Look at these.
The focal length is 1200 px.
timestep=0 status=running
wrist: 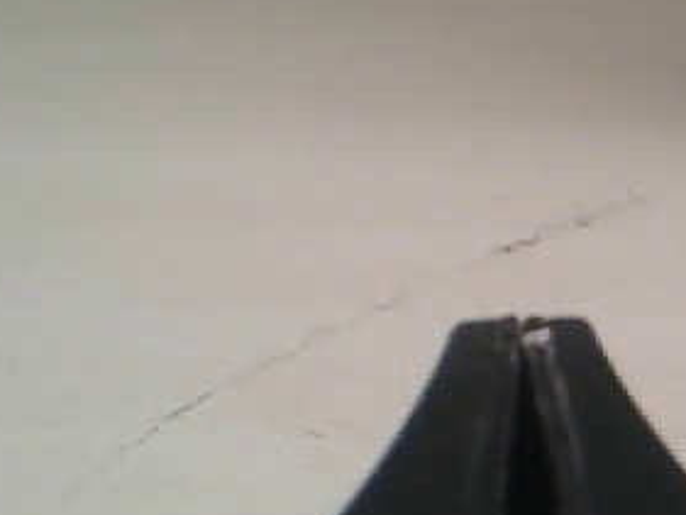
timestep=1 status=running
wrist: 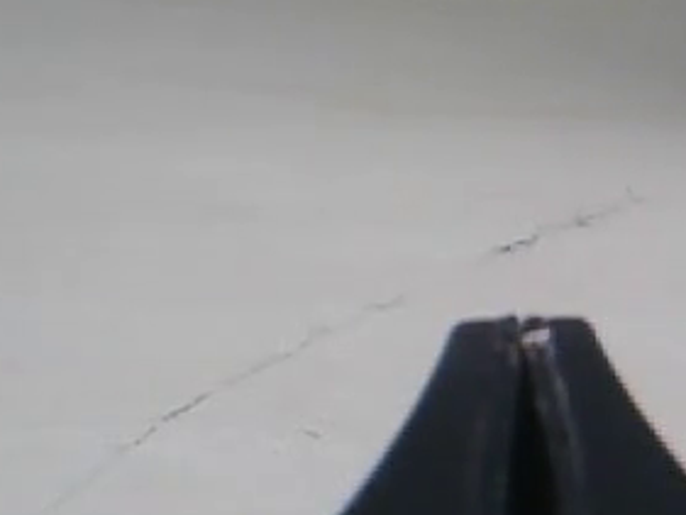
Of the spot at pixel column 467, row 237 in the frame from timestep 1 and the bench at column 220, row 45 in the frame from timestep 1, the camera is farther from the bench at column 220, row 45 in the frame from timestep 1.
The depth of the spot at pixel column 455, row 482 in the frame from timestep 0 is 0.088 metres.
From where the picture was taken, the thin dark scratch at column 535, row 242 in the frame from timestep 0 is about 0.369 metres away.
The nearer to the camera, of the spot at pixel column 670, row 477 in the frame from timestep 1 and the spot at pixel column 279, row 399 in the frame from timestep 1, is the spot at pixel column 670, row 477 in the frame from timestep 1.
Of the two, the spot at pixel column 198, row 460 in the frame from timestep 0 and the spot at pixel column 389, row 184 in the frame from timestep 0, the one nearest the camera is the spot at pixel column 198, row 460 in the frame from timestep 0.
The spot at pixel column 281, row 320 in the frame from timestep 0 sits 0.353 metres from the camera.
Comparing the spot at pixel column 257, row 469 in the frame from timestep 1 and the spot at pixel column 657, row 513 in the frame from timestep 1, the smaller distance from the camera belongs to the spot at pixel column 657, row 513 in the frame from timestep 1.
